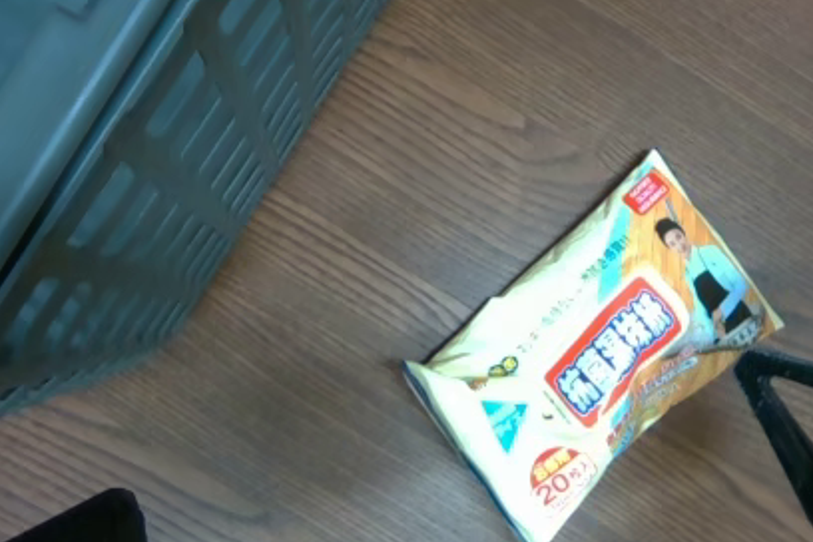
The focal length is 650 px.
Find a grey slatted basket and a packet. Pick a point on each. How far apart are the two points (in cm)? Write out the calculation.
Grey slatted basket: at (92, 118), depth: about 13.5 cm
Packet: at (626, 317), depth: about 37.6 cm
Difference across the image: about 17.6 cm
Depth difference = 37.6 - 13.5 = 24.1 cm
Distance = sqrt(difference across the image^2 + depth difference^2) = sqrt(17.6^2 + 24.1^2) = 29.8 cm
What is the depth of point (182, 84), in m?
0.175
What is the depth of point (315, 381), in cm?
38.1
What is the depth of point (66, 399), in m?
0.364
